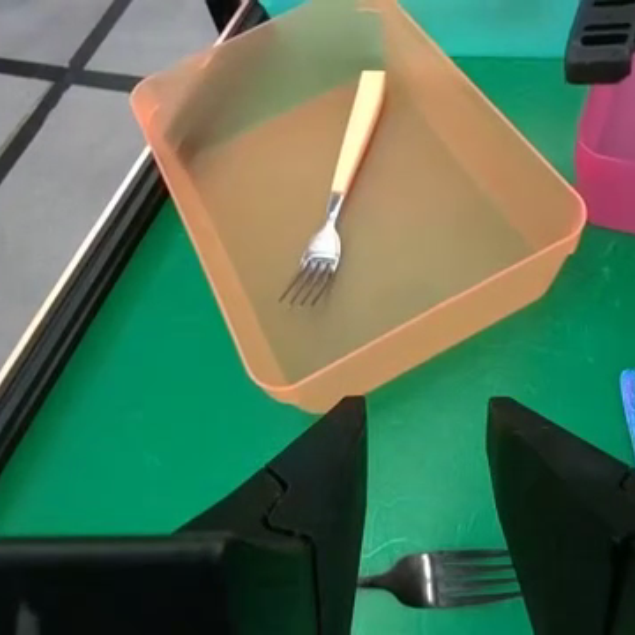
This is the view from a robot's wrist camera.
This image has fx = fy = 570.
Measured left/right from the fingertips, the cream-handled fork near (320,261) sits forty-six millimetres to the left.
The lateral move that lines the hand up with the orange tray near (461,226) is forty-five millimetres to the right.
The along-axis distance from the fingertips to the orange tray works out to two hundred seventy-one millimetres.
